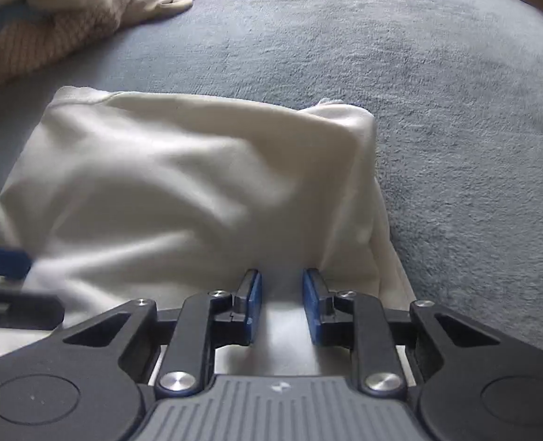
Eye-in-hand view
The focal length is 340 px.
For this image, is the surface at (506, 90) less than 13cm away from the camera? no
What's the depth to the surface at (49, 254)? ~16.2cm
How far is the surface at (308, 192) from me, looking through this camera? ~15.1cm
